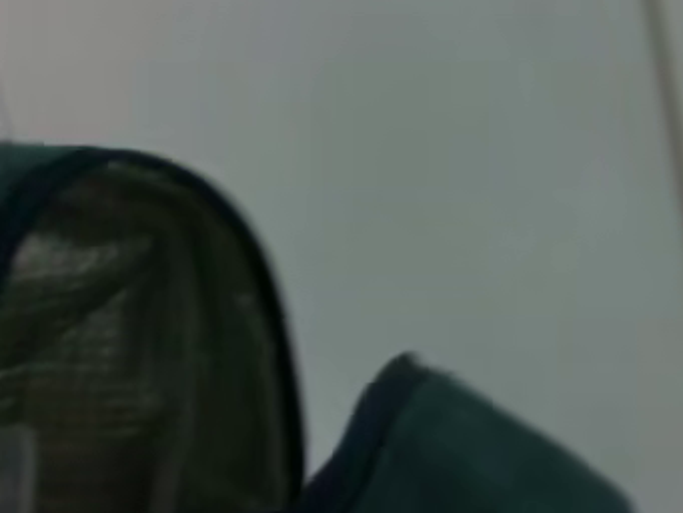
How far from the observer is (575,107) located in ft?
1.207

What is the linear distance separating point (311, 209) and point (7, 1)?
0.178 metres

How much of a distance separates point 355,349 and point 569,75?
0.500 feet

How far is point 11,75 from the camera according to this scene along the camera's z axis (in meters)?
0.556

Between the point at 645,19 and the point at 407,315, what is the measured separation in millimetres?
149

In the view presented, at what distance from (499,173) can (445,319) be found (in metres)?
0.065

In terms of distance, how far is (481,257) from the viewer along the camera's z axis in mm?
412

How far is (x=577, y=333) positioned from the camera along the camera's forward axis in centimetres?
39.7

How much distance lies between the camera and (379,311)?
1.488 feet

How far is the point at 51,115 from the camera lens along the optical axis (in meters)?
0.546

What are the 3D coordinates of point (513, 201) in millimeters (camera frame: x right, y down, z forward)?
(57, -18, 395)

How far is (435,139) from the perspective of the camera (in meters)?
0.408

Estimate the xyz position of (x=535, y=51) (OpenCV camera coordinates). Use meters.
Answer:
(0.060, -0.063, 0.370)

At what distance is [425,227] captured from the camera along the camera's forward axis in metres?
0.424

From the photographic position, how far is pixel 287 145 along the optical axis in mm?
455

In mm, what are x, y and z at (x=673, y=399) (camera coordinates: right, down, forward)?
(107, 46, 382)

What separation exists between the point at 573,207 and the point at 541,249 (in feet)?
0.068

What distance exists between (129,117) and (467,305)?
0.568ft
